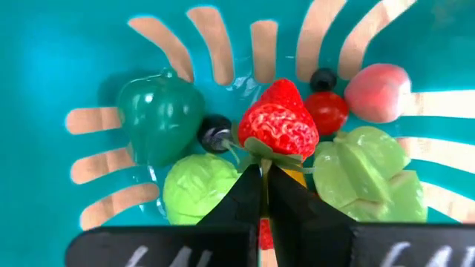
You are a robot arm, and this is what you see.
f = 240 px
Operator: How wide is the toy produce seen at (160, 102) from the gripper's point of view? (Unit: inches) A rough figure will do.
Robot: It measures about 2 in.
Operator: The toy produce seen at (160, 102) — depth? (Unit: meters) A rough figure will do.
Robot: 0.13 m from the camera.
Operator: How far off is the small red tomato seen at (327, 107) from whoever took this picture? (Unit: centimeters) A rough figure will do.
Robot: About 14 cm.
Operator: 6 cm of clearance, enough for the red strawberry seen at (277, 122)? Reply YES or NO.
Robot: YES.
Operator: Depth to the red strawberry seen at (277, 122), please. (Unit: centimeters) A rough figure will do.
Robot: Roughly 10 cm.
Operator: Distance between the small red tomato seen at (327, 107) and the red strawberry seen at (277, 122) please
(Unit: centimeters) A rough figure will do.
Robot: Approximately 5 cm.
